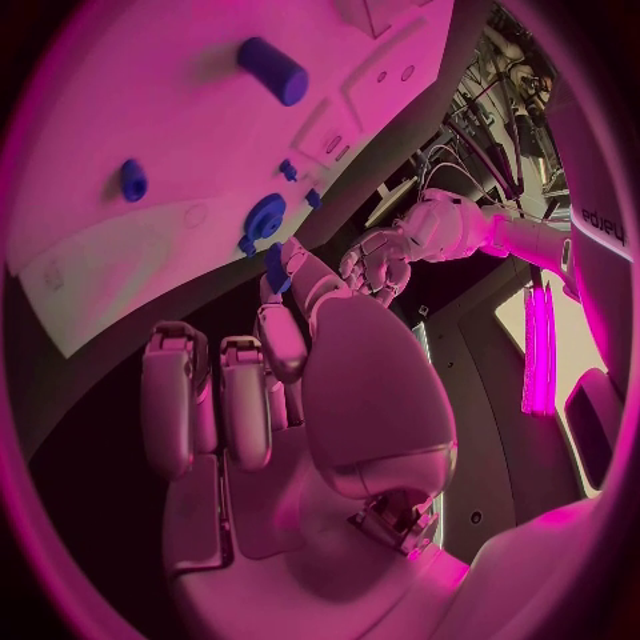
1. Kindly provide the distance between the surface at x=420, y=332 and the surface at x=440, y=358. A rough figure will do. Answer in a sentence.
The estimated distance from the surface at x=440, y=358 to the surface at x=420, y=332 is 0.73 m.
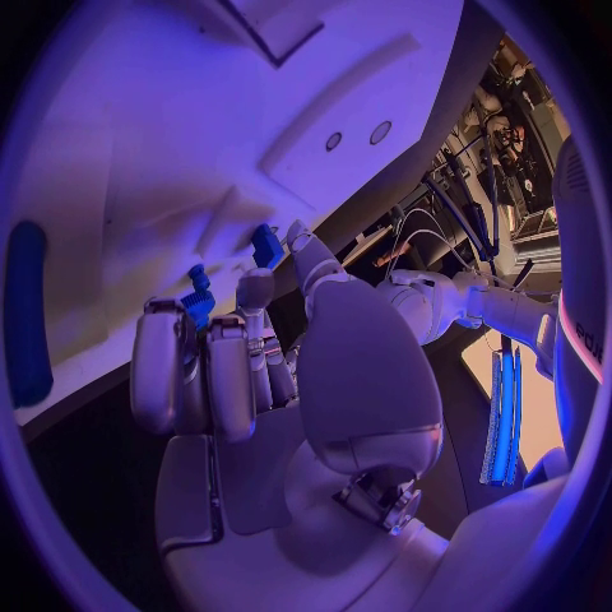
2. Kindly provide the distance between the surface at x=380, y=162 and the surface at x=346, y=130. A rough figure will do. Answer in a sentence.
The estimated distance from the surface at x=346, y=130 to the surface at x=380, y=162 is 0.10 m.
